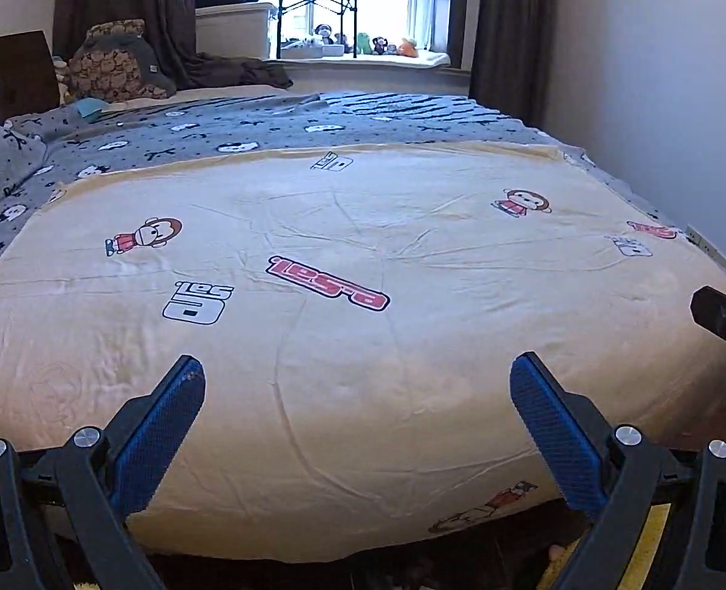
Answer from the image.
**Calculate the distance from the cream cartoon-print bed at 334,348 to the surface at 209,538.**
about 22 cm

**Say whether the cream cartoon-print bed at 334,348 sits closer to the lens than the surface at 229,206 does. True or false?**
true

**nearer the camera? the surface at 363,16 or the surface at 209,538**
the surface at 209,538

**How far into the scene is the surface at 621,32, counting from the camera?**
about 108 cm

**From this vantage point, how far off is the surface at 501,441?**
about 28 cm

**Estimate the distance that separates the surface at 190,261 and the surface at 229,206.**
about 16 cm

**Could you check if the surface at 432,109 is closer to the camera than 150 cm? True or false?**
true

